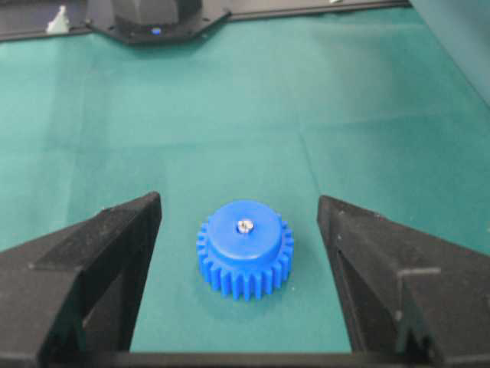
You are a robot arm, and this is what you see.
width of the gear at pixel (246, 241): 8 cm
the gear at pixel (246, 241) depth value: 39 cm
